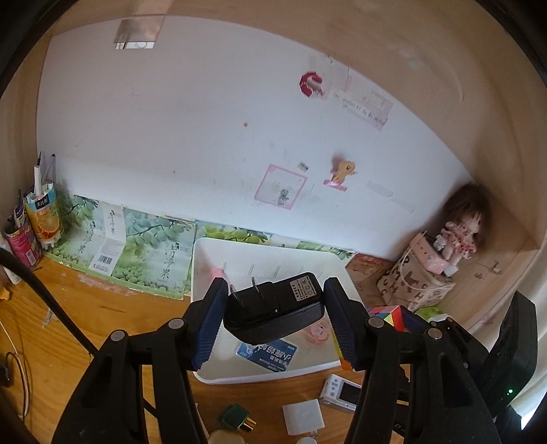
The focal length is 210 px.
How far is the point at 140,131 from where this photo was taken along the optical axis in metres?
0.255

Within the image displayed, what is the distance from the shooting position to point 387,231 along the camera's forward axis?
45.7cm

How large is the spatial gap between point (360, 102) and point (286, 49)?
144mm

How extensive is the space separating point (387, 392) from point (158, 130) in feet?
1.191

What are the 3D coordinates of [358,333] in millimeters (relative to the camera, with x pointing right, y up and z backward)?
(31, -39, -66)

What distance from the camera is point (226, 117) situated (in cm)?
27.1

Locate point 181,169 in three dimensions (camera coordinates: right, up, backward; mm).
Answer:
(-151, 96, -308)

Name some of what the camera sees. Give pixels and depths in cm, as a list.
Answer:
- black plug adapter (273, 312): 10.0 cm

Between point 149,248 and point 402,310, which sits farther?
point 149,248

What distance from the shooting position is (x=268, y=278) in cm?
46.2

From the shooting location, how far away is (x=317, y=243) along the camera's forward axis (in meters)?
0.445

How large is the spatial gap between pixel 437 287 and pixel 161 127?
67.5 centimetres

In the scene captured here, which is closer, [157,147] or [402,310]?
[402,310]

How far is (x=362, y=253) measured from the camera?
49.0 cm

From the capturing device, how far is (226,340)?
30.6 cm

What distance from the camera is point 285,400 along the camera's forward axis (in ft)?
0.828

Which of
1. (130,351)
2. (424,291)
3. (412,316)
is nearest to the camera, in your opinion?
(130,351)

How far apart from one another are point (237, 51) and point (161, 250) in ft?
1.293
